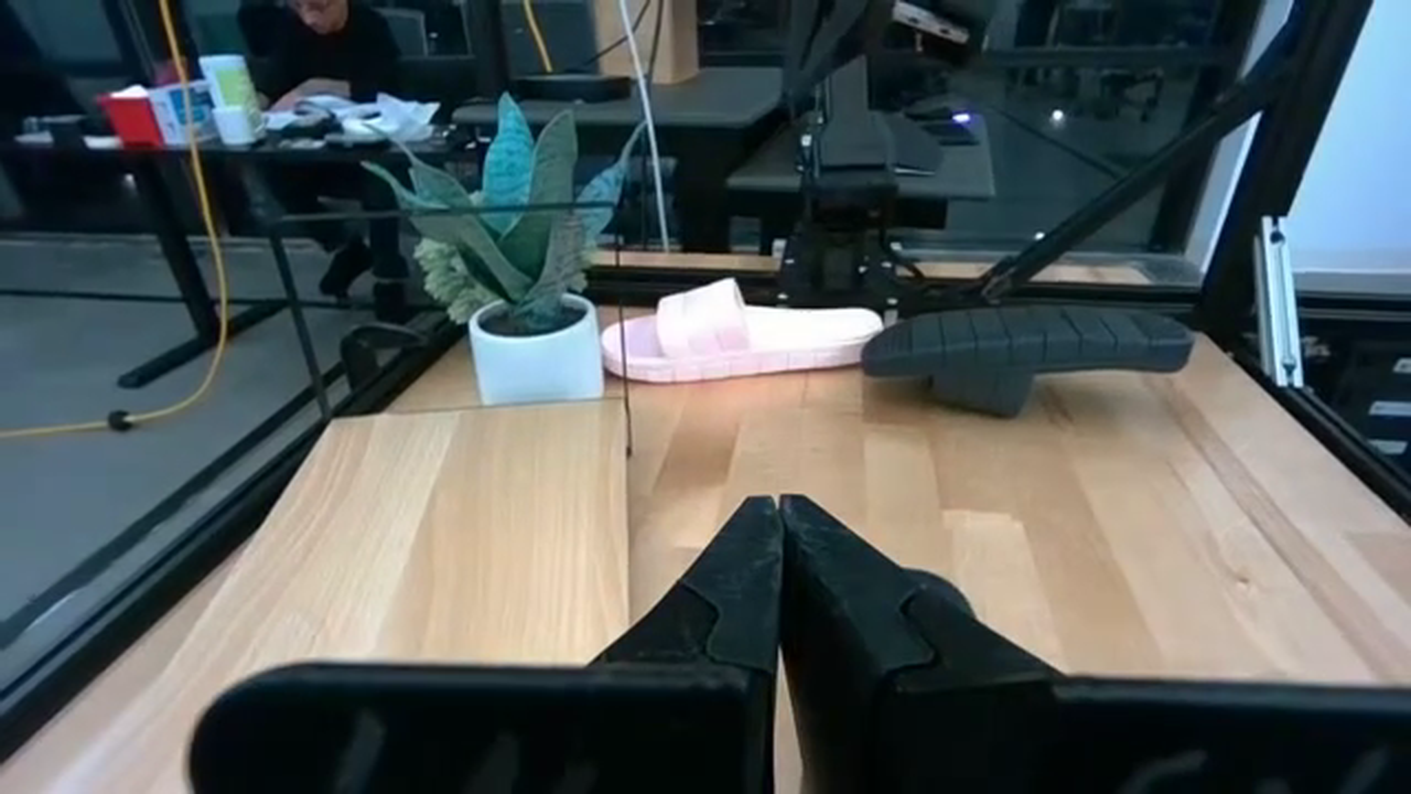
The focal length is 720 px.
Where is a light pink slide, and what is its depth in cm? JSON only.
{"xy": [713, 338], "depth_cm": 60.0}
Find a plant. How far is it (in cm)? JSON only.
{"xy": [508, 254], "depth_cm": 47.6}
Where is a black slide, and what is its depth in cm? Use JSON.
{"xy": [977, 349], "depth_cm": 52.6}
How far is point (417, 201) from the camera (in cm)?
42.1
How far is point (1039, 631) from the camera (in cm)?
36.6
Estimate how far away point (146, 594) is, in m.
0.378
